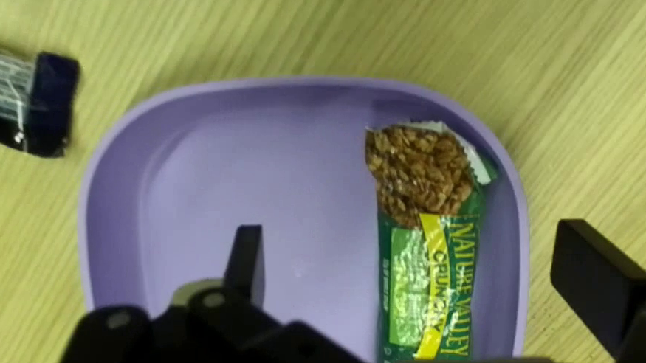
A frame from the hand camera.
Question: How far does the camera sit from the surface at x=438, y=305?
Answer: 22.6 centimetres

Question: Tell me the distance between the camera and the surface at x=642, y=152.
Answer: 23.3 centimetres

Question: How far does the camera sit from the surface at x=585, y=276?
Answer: 14.1 centimetres

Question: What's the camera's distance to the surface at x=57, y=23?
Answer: 23.0 centimetres

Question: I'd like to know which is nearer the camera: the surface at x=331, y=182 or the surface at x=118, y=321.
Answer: The surface at x=118, y=321

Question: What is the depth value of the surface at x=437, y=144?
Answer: 21.5 centimetres

